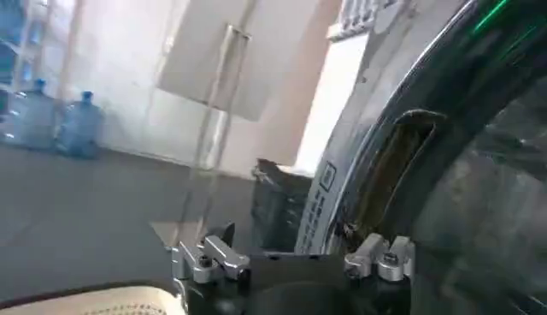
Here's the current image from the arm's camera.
depth from camera for the spot at pixel x=461, y=17
1. 4.0 centimeters
2. 18.2 centimeters
3. 8.5 centimeters
2.
